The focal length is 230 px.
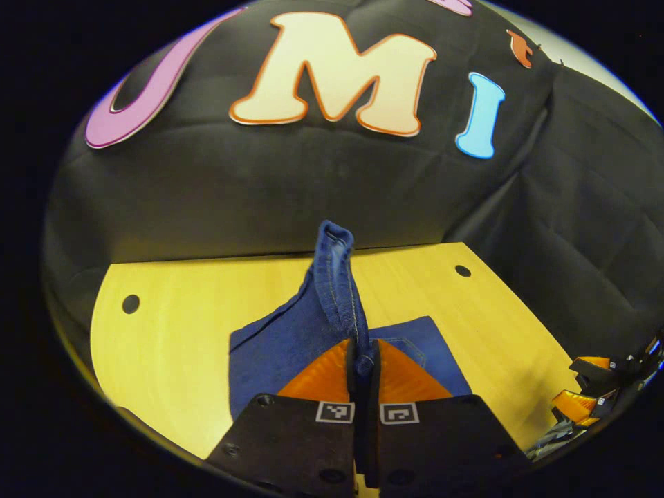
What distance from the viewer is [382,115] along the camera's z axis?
304 mm

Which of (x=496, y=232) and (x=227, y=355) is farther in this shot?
(x=496, y=232)

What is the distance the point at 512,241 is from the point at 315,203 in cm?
66.7

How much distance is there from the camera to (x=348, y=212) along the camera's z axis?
45.5 centimetres

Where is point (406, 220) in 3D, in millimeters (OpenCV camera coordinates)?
(183, -82, 522)

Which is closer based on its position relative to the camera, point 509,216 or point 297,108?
point 297,108

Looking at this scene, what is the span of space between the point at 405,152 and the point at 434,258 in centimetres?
35.5

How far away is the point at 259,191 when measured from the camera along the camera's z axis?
1.180 feet

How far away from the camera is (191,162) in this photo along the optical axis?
27.6cm

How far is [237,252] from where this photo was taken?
44.4cm

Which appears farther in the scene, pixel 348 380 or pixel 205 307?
pixel 205 307

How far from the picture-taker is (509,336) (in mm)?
361

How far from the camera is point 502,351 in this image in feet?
1.09

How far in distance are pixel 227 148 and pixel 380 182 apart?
0.30m

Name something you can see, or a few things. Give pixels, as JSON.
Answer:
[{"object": "cuffs", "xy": [335, 277]}]

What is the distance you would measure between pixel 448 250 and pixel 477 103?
49.1 cm

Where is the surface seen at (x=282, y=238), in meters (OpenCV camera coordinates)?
(-0.103, -0.025, 0.451)

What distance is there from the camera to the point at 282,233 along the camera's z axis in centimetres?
44.3
